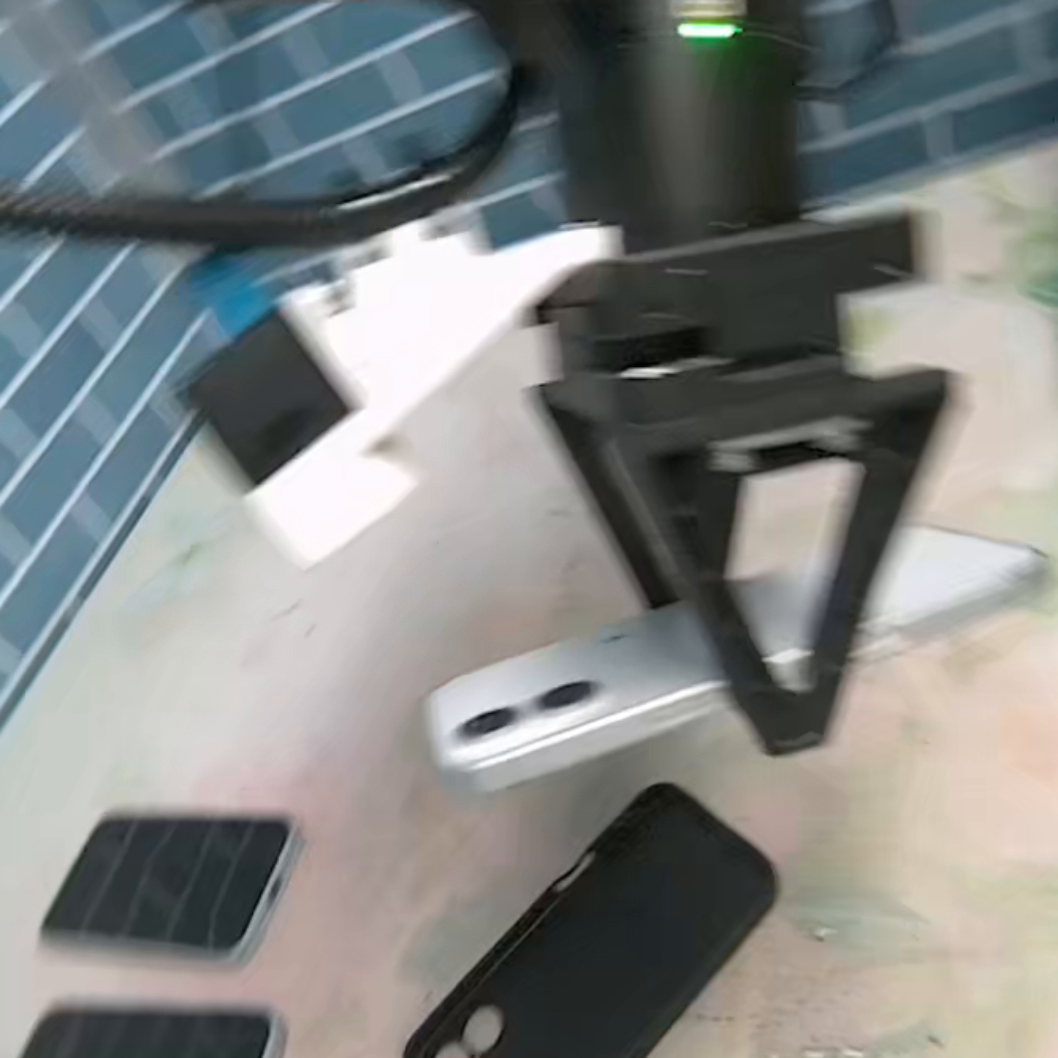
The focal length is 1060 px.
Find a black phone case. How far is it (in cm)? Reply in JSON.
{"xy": [632, 928], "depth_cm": 40.9}
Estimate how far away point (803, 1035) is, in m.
0.356
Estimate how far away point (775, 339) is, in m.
0.201
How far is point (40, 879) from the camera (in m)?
0.608
